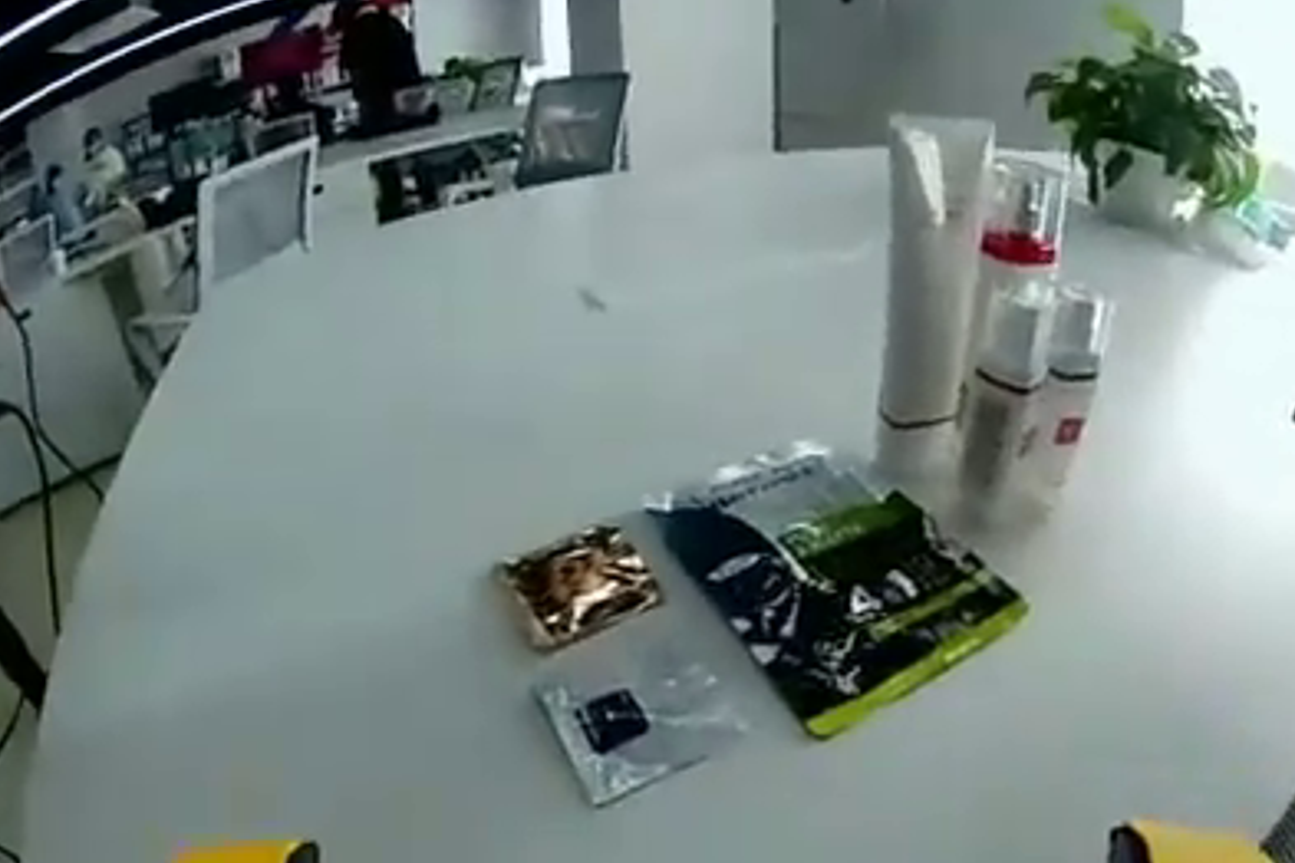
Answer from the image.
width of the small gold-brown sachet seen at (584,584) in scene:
60 millimeters
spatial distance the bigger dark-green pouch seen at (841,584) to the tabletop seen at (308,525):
294 millimeters
